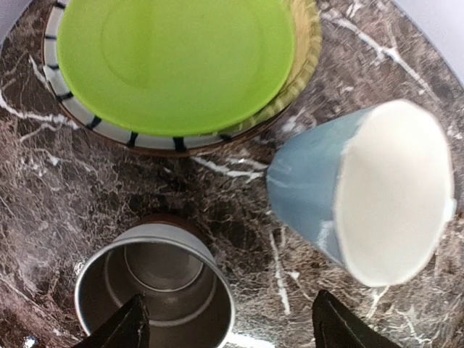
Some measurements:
From which side should air be blown at the light blue mug seen at column 346, row 181 to move it away from the photo's middle, right or left?
Answer:
left
After a vertical cut through the gripper's center, which piece, right or left, should I keep to get rid of the light blue mug seen at column 346, row 181?
Answer:
left
